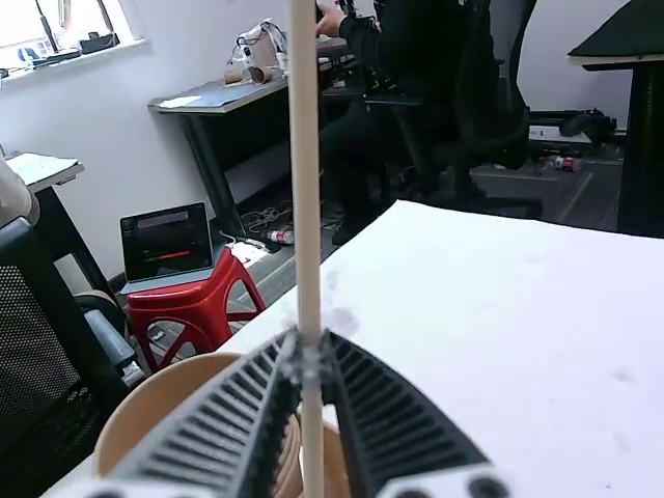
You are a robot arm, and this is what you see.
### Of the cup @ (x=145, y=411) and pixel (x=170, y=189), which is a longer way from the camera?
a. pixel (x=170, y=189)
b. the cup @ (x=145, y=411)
a.

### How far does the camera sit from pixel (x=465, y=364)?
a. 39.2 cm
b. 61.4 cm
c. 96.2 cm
a.

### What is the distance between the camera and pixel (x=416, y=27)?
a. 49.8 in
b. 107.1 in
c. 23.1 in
a.

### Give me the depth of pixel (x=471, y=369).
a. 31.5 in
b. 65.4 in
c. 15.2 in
c.

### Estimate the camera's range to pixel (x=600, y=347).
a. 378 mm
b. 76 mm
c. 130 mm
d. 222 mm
a.

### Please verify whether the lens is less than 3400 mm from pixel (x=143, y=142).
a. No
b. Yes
b.

